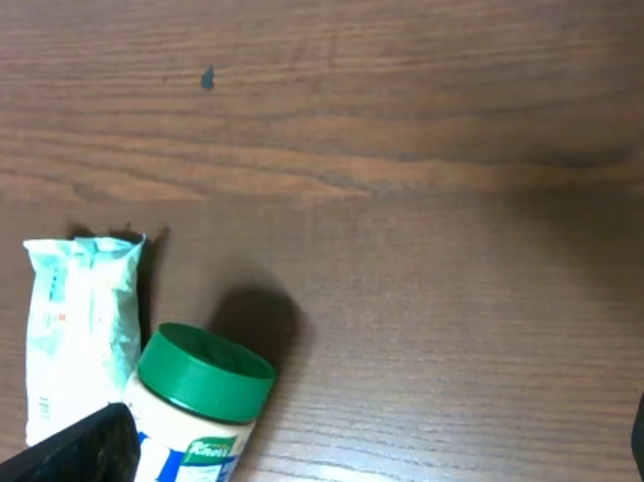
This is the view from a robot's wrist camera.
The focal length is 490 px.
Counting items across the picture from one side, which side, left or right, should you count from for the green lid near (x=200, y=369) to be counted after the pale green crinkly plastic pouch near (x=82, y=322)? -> left
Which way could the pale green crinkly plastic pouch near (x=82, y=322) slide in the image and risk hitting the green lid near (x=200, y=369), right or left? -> right
